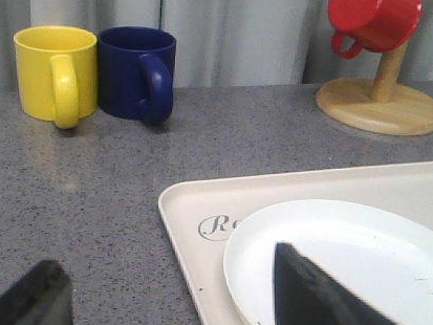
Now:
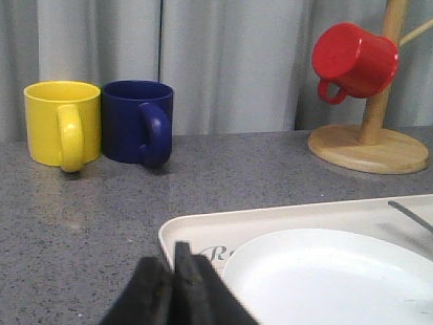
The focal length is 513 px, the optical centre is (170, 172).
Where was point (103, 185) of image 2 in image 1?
[99, 143]
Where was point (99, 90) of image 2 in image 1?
[95, 38]
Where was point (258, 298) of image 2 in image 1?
[261, 274]
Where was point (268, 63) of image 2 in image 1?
[279, 10]
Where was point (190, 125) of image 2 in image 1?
[192, 76]
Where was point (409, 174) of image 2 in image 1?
[421, 136]
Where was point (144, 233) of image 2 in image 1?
[142, 199]
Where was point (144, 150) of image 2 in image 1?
[143, 105]
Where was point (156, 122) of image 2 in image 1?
[157, 76]
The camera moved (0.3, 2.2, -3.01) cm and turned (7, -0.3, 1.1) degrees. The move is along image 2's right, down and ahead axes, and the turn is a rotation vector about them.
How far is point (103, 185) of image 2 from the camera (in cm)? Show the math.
Match in image 1: (99, 143)
Lens distortion: small
With the camera's turn undone = (99, 143) rotated by (-7, 0.3, -1.1) degrees = (102, 207)
Shift in y = 207 − 185 = 22 px
Pixels from centre = 207 − 172 = 35 px
Depth = (focal length × move down − pixels from centre × move ahead) ÷ shift = (513 × 2.2 − 35 × (-3.01)) ÷ 22 = (1128.6 − (-105.35)) ÷ 22 = 1233.95 ÷ 22 = 56.1 cm
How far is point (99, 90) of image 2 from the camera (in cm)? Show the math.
Match in image 1: (95, 38)
Lens distortion: small
With the camera's turn undone = (95, 38) rotated by (-7, 0.3, -1.1) degrees = (98, 105)
Shift in y = 105 − 90 = 15 px
Pixels from centre = 105 − 172 = -67 px
Depth = (focal length × move down − pixels from centre × move ahead) ÷ shift = (513 × 2.2 − (-67) × (-3.01)) ÷ 15 = (1128.6 − 201.67) ÷ 15 = 926.93 ÷ 15 = 61.8 cm
